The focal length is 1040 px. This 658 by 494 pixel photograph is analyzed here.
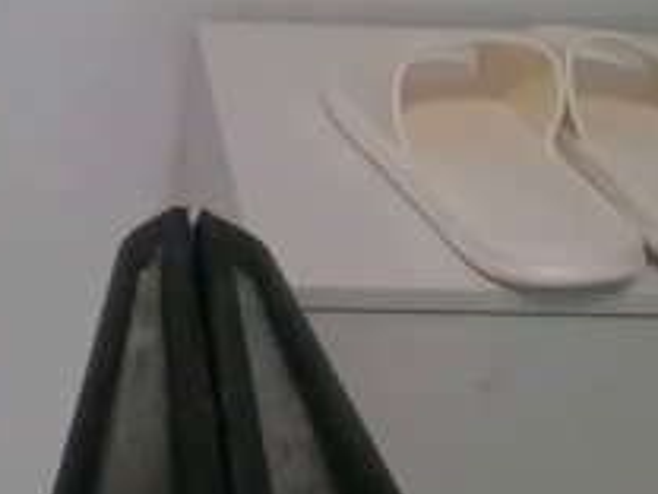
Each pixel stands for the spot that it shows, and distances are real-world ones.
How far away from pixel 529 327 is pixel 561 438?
2.25 inches

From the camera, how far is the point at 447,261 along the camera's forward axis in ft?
1.195

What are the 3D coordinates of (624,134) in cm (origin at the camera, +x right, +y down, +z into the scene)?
(11.2, -4.3, 43.8)

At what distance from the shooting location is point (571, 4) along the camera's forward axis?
0.601 meters

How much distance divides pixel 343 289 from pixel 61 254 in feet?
0.997

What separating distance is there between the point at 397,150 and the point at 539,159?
0.052m

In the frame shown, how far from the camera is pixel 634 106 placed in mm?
462

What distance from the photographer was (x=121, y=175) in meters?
0.580

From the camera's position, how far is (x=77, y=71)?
54.5 cm

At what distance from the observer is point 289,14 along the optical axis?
0.561 metres

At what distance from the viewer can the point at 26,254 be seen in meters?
0.591

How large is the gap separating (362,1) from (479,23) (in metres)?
0.068

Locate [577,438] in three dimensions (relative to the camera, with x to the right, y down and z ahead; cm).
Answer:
(8.8, 7.1, 40.1)

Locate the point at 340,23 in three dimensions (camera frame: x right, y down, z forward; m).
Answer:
(0.003, -0.119, 0.570)

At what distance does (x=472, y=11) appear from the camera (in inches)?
23.13

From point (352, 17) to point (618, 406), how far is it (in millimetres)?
267

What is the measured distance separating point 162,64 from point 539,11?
0.206m

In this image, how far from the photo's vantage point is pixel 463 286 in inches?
13.85
